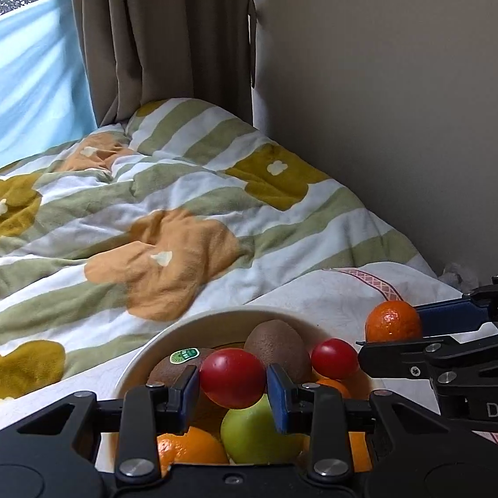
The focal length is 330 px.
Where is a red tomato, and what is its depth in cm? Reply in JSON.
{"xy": [233, 377], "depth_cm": 14.8}
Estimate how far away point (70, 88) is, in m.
0.964
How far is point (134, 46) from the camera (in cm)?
75.0
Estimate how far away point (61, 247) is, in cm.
60.2
